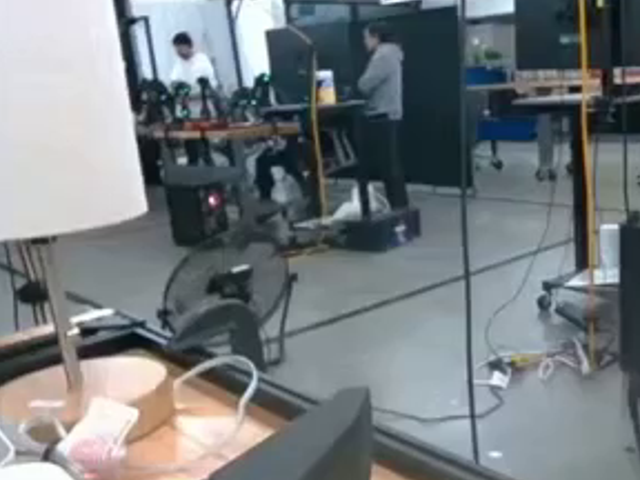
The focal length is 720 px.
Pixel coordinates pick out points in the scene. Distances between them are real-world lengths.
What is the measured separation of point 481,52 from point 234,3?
6.020 ft

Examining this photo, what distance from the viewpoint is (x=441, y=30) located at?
5203 mm

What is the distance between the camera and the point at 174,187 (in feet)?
18.92

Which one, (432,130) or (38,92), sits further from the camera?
(432,130)

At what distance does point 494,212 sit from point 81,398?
17.271ft

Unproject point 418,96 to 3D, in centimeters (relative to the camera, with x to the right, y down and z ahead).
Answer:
(75.1, -105.2, 537.4)

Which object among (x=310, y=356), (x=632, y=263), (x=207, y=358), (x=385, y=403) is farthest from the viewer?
(x=310, y=356)

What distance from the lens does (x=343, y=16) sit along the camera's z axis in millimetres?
5371

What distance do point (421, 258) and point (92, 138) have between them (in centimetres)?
416.1

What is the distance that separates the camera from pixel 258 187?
5750 millimetres

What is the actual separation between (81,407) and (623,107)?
8.333 ft

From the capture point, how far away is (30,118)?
0.53 metres

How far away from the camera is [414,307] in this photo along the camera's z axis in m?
3.67

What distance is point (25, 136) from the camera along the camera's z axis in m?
0.53

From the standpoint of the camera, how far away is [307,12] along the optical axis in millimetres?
5446

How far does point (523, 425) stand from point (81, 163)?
201.9 cm

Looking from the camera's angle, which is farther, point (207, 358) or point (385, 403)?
point (385, 403)

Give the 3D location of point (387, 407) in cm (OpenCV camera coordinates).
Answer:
(25.0, 60.8, 257.7)

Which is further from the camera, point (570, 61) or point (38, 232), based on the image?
point (570, 61)

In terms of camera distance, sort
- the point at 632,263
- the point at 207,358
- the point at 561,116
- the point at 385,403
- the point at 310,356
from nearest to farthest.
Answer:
the point at 207,358, the point at 632,263, the point at 385,403, the point at 561,116, the point at 310,356

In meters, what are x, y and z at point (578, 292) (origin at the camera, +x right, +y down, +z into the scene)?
(1.180, 0.235, 3.128)

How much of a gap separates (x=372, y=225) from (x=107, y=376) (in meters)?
4.45

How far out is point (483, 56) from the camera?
5090mm
